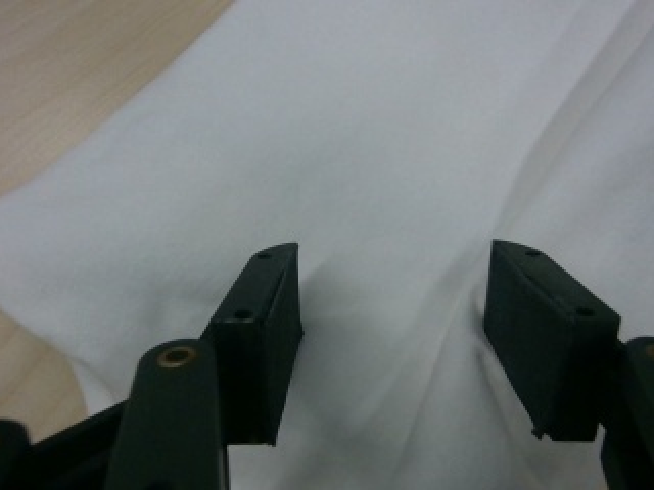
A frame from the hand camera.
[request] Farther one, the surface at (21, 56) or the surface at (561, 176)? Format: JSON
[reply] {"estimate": "surface at (21, 56)"}
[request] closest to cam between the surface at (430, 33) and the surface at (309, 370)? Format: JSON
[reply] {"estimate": "surface at (309, 370)"}
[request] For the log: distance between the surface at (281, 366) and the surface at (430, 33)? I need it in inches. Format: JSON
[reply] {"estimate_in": 5.3}
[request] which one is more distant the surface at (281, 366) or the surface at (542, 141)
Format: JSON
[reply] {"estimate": "surface at (542, 141)"}
